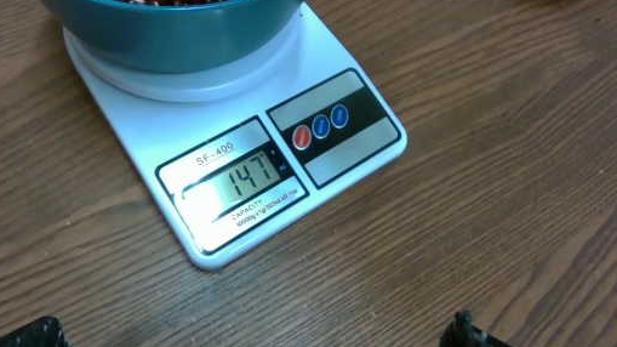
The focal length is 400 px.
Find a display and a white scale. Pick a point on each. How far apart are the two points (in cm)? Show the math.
Display: pixel (218, 193), depth ≈ 21.4 cm
White scale: pixel (253, 135), depth ≈ 22.6 cm
Offset across the image ≈ 3.9 cm
Depth offset = 22.6 - 21.4 = 1.2 cm
Straight-line distance = √(offset across the image² + depth offset²) = √(3.9² + 1.2²) = 4.1 cm
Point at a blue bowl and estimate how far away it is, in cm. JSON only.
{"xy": [154, 38], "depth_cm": 16.5}
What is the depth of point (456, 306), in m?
0.22
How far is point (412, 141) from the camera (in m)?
0.26
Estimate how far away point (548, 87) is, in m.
0.29
